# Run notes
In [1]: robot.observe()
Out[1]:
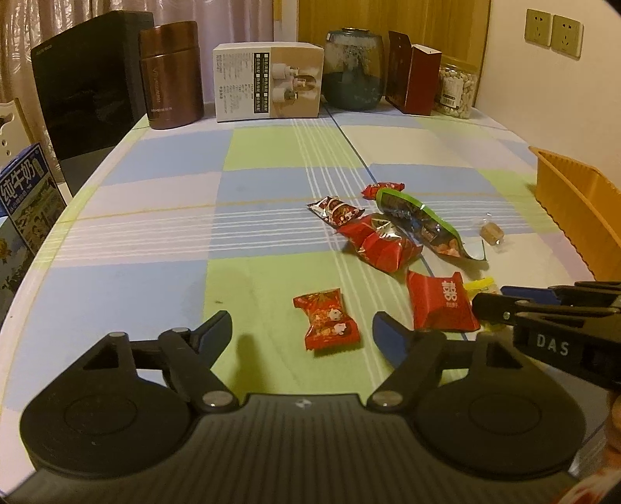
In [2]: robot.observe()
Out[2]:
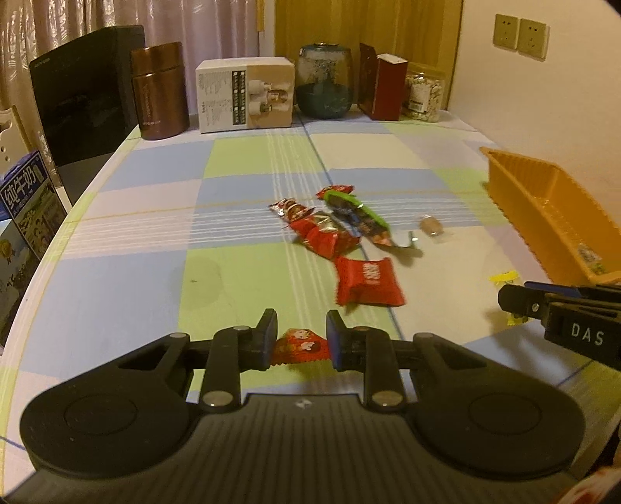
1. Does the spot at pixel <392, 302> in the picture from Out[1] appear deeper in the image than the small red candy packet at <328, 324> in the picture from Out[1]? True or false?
True.
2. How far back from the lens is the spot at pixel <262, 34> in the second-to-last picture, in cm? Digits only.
107.3
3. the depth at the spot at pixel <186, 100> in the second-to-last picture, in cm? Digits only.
43.1
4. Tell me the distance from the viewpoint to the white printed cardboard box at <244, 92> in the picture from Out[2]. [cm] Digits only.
47.1
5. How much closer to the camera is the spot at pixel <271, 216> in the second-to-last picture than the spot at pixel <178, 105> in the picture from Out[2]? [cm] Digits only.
22.3
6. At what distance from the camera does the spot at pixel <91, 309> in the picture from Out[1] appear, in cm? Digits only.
17.7
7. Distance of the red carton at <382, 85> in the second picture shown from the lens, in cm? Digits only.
52.2
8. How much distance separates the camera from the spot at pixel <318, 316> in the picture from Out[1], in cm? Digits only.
16.8
